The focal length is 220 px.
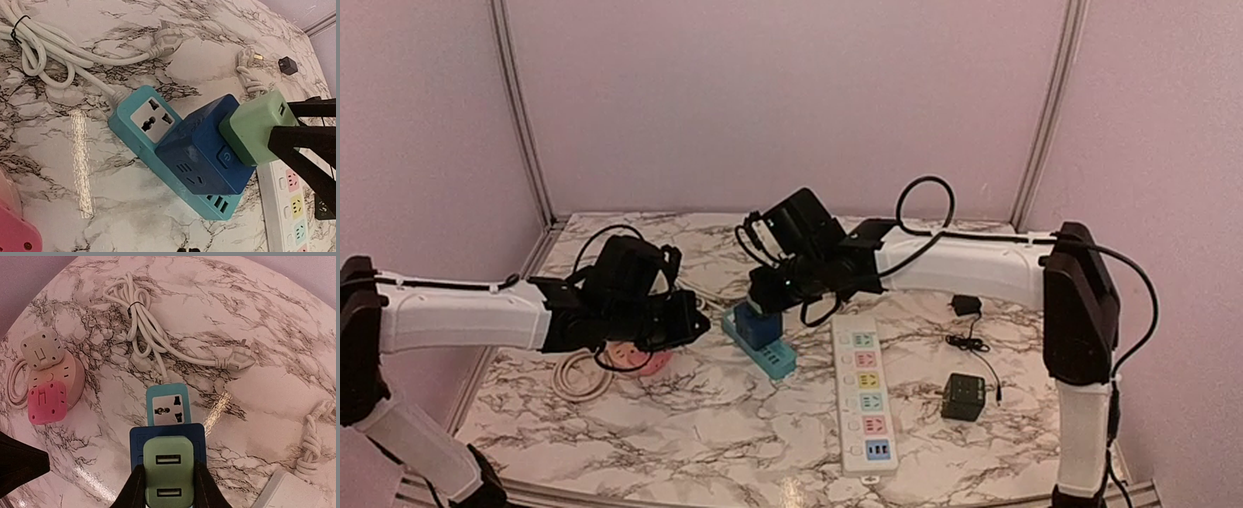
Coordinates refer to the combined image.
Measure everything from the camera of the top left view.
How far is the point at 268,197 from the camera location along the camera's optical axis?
0.874ft

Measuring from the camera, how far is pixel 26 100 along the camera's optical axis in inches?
7.08

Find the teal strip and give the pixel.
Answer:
(145,118)

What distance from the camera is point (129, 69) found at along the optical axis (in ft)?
0.798

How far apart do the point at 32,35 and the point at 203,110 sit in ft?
0.554

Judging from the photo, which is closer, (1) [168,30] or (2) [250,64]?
(1) [168,30]

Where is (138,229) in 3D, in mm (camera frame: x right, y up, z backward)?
(-30, -97, -193)

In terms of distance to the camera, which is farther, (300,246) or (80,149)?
(300,246)

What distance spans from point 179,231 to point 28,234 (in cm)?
14.8

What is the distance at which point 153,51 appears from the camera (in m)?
0.245

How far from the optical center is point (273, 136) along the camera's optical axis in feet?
0.386

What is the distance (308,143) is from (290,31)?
604 mm

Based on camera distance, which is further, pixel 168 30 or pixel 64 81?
pixel 168 30

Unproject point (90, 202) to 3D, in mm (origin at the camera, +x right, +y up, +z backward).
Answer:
(-71, -67, -181)

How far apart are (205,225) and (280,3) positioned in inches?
24.89

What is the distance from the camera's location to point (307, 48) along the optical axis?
582mm

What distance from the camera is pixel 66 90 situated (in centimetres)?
20.2

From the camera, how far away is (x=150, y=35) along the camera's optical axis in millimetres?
274
